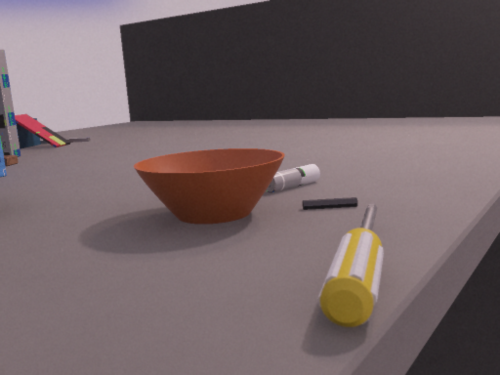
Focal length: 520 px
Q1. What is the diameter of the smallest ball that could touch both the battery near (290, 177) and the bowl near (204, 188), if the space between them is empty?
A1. about 26 mm

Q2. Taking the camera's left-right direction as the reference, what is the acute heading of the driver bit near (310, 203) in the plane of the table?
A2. about 1 deg

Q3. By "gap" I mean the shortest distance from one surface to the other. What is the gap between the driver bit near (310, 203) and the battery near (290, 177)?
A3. about 49 mm

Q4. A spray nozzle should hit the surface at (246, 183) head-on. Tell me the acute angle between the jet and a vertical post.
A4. about 58 deg

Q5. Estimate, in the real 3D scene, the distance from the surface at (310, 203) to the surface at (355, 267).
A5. about 155 mm

